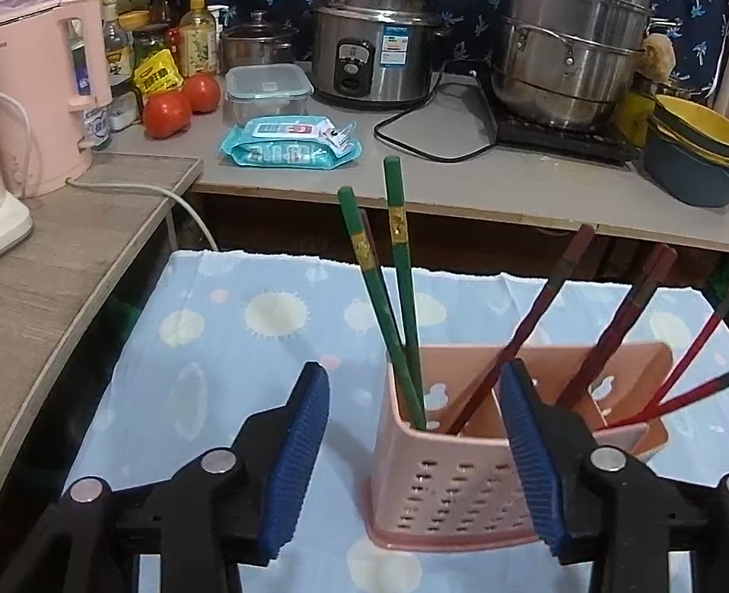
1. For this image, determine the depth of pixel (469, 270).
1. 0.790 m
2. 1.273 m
1. 0.790 m
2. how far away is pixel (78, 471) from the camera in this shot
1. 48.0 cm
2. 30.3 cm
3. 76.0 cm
2. 30.3 cm
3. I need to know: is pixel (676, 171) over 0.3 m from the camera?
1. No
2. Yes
2. Yes
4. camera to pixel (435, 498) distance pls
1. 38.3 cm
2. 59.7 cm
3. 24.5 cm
3. 24.5 cm
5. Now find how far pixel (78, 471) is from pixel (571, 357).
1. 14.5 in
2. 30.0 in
1. 14.5 in
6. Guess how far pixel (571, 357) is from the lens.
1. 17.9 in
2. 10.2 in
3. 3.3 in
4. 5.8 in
2. 10.2 in
